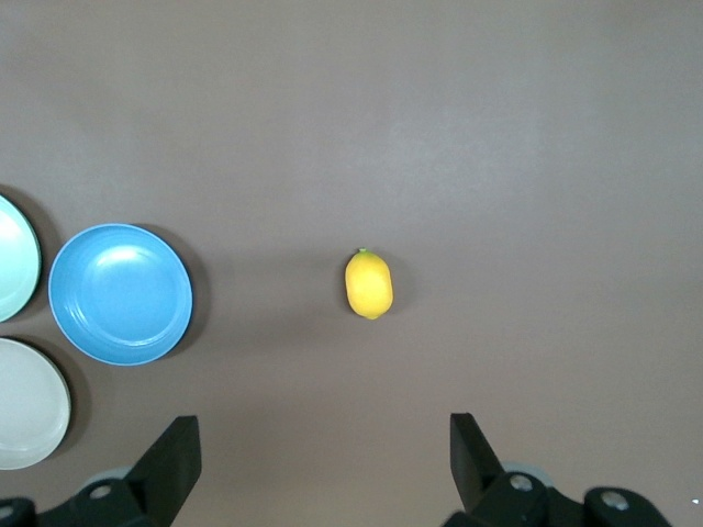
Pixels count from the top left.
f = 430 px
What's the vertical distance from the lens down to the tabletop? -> About 22.6 inches
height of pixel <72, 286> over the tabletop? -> About 0.6 inches
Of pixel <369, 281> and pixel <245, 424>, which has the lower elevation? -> Pixel <245, 424>
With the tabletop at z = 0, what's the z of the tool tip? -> About 16.5 inches
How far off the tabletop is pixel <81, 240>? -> About 0.8 inches
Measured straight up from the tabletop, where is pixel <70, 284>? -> About 0.7 inches
